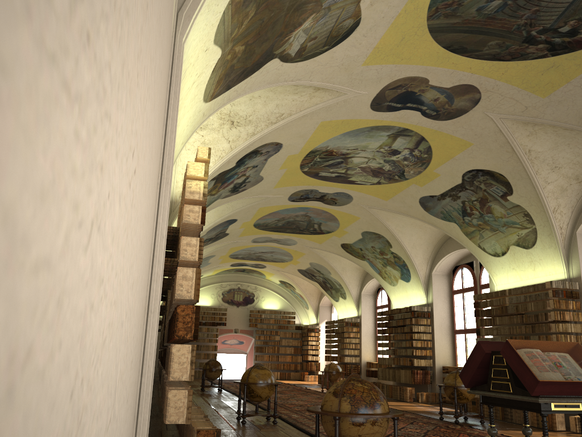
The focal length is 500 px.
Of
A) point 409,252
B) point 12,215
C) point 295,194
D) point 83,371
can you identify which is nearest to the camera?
point 12,215

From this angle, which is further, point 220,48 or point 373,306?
point 373,306

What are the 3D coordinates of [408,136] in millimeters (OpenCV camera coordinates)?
(3185, -2475, 13610)

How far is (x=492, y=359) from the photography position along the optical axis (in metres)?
7.71

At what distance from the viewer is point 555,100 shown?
10841 mm

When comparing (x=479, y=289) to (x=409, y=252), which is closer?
(x=479, y=289)

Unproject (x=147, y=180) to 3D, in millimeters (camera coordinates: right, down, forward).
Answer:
(-629, -210, 2208)

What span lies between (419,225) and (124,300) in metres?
19.3

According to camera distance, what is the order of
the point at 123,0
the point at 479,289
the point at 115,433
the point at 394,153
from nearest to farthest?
the point at 123,0, the point at 115,433, the point at 394,153, the point at 479,289

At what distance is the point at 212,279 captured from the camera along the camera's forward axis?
36938 millimetres

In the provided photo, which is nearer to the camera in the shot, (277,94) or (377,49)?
(377,49)

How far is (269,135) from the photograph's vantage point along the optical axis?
1188 cm

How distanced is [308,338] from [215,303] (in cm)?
722

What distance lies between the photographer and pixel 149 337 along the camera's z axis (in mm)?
3619

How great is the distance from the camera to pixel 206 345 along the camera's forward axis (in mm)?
35755

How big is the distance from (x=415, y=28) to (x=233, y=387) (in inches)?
803

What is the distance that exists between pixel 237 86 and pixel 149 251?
5090 mm

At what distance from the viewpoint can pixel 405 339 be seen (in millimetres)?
21970

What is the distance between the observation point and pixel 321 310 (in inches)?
1429

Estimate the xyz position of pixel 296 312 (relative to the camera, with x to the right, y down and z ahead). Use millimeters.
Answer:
(449, 6272, 37888)

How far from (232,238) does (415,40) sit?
53.8 feet

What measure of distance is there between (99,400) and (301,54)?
8.14 m

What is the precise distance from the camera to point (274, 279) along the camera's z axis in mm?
37072
